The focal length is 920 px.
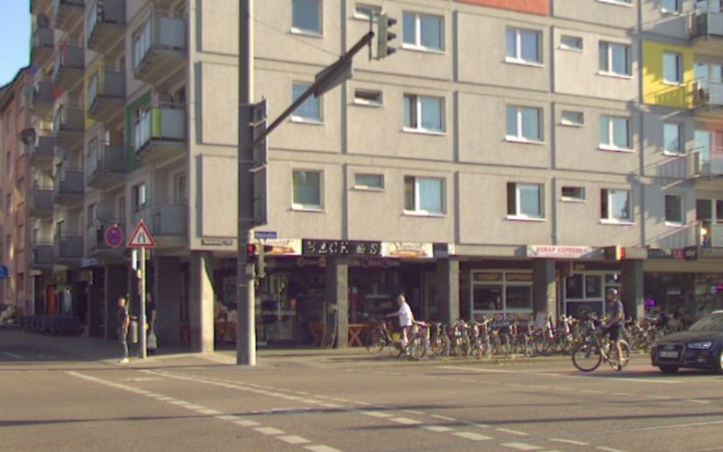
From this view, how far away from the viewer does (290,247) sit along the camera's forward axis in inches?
1152

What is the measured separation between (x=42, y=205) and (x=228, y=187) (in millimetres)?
22779

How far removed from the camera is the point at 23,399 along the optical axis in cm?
1388

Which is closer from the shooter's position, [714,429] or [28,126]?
[714,429]

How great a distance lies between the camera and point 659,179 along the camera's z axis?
122ft

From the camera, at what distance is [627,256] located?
36159 millimetres

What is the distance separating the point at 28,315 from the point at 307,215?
3086 cm

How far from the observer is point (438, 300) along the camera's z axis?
126ft

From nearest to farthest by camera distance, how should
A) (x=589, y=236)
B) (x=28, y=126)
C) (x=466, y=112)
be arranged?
1. (x=466, y=112)
2. (x=589, y=236)
3. (x=28, y=126)

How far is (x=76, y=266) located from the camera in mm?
41671

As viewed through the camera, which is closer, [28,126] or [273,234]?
[273,234]

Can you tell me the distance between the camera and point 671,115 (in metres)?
37.9

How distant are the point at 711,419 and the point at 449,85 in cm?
2265

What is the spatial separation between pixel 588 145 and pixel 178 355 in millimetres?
17786

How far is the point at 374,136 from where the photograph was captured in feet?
102

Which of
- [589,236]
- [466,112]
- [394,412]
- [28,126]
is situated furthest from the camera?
[28,126]

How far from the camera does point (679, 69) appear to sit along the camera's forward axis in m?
38.4

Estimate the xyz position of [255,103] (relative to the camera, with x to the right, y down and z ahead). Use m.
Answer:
(-3.36, -3.74, 29.01)

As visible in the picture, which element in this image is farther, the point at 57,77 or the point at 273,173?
the point at 57,77

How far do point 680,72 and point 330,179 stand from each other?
55.1 feet

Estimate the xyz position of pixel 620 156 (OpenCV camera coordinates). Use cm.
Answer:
(998, -257, 3642)

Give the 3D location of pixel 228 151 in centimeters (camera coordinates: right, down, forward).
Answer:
(-417, -226, 2854)

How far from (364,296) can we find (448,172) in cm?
734
